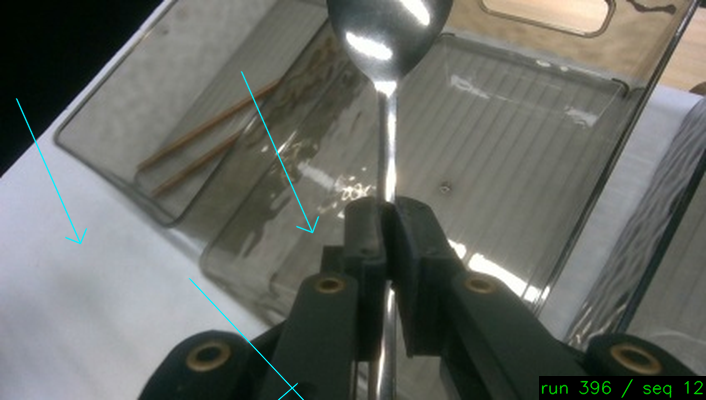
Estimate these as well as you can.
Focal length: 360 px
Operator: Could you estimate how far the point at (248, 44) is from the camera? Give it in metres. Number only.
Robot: 0.368
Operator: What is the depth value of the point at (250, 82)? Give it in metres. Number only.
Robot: 0.345
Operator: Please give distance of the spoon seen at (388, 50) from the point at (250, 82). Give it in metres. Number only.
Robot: 0.293
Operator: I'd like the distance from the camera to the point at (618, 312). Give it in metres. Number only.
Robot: 0.146
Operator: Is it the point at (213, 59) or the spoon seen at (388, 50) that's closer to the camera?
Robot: spoon seen at (388, 50)
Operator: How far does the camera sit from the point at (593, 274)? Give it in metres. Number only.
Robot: 0.215
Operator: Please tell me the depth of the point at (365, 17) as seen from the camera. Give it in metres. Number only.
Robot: 0.083
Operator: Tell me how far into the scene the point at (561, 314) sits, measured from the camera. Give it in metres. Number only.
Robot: 0.211
